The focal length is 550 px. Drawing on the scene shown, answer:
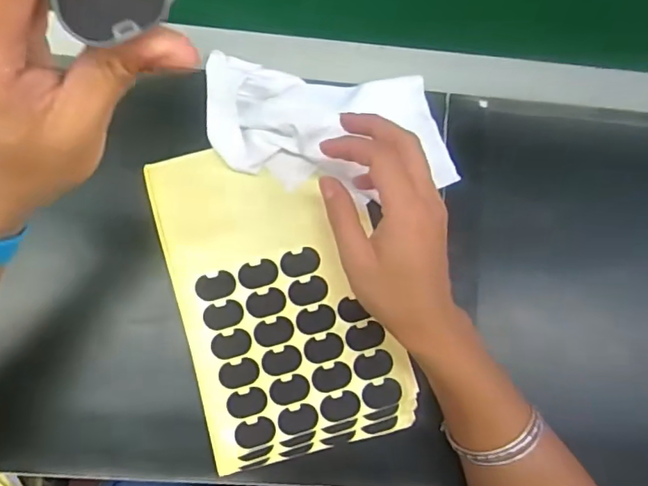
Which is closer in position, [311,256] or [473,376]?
[473,376]

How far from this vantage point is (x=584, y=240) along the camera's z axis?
4.123ft

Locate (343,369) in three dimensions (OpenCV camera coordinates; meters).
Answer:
(0.014, 0.093, 0.398)

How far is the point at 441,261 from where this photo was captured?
1.093 ft

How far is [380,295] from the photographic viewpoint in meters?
0.327

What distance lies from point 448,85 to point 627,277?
732 mm

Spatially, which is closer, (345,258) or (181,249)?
(345,258)

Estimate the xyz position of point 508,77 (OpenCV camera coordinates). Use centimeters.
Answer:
(14.4, -12.8, 45.6)

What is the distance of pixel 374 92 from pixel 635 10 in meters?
0.837

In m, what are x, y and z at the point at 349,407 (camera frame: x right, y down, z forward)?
(0.018, 0.120, 0.393)

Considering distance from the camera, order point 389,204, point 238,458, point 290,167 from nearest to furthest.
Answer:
point 389,204, point 238,458, point 290,167

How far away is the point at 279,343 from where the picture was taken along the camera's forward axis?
1.296ft

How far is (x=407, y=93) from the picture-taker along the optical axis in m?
0.429

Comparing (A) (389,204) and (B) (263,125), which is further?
(B) (263,125)

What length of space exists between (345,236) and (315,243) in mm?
74

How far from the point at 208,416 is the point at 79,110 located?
26.0 cm

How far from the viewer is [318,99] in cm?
41.1

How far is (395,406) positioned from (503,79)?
0.268m

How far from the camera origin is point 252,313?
0.396m

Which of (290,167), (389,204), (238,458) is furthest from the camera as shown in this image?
(290,167)

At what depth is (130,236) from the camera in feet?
1.400

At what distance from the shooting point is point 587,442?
91.5 centimetres

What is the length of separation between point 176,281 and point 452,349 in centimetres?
19.7
